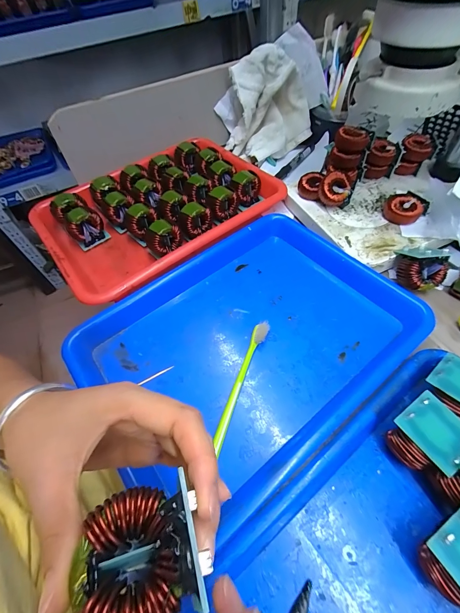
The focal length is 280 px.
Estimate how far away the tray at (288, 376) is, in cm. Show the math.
Endpoints: (433, 312), (215, 567)
Real size: about 37.8 cm
Apparent size = sqrt((433 - 215)^2 + (567 - 312)^2) = 335 px
Distance = focal length * real size / apparent size = 280 * 37.8 / 335 = 31.6 cm
